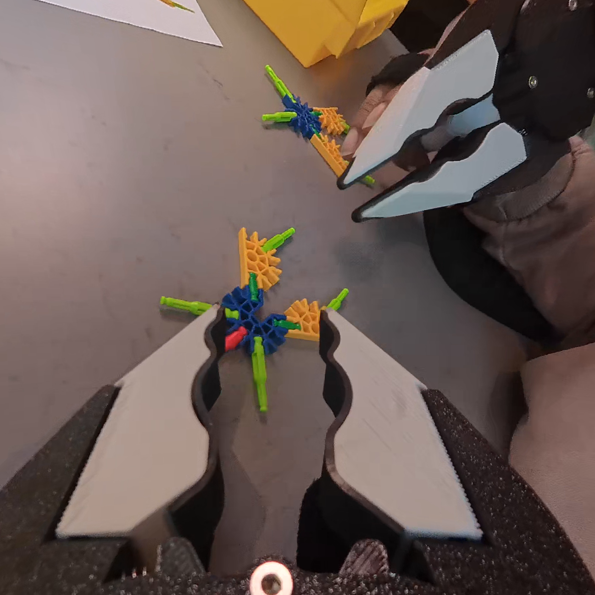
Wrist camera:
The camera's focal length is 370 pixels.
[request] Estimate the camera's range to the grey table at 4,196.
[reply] 5.9 in
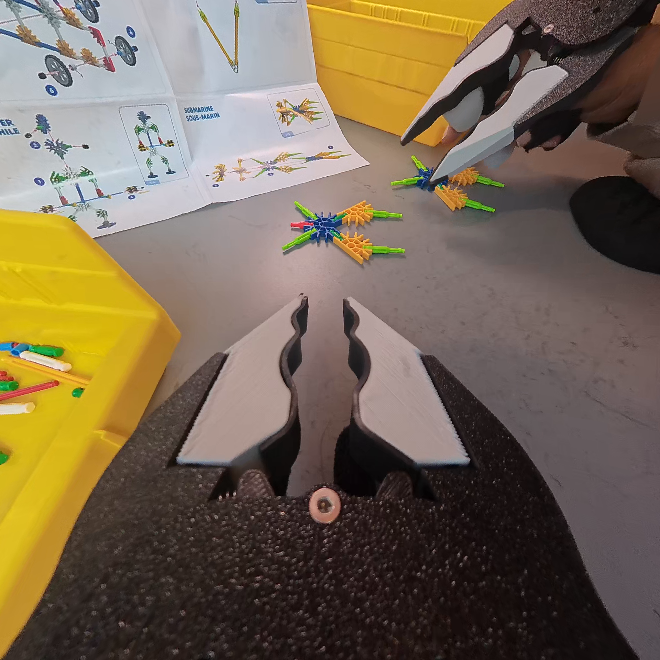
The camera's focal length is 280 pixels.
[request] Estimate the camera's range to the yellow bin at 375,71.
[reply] 12.9 in
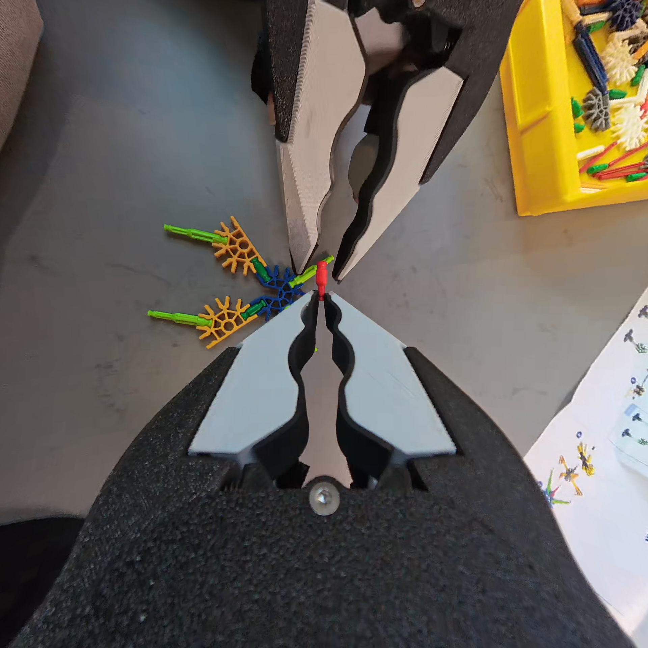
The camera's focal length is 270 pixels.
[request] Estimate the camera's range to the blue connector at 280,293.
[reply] 7.3 in
